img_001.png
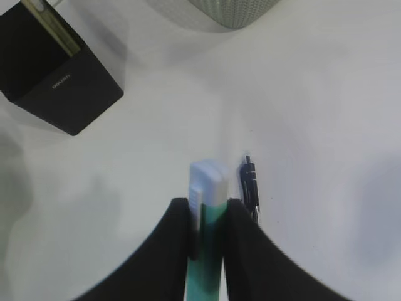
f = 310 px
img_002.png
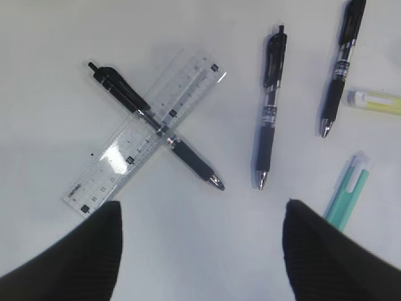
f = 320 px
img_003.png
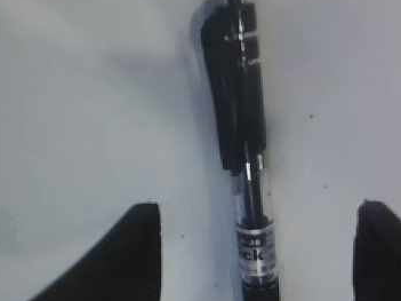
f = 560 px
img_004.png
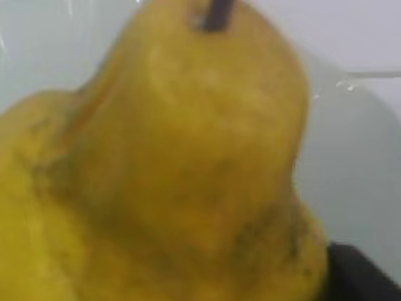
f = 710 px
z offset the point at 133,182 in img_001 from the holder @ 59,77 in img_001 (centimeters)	6.9
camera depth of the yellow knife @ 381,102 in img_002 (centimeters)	29.9
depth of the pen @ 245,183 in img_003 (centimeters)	16.6
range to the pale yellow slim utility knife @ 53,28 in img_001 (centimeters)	28.2
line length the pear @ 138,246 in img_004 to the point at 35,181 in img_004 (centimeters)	1.7
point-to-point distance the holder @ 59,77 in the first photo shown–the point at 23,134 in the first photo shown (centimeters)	13.0
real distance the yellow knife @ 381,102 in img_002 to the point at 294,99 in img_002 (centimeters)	8.2
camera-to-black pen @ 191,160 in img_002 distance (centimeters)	26.3
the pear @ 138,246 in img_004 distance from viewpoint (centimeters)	9.0
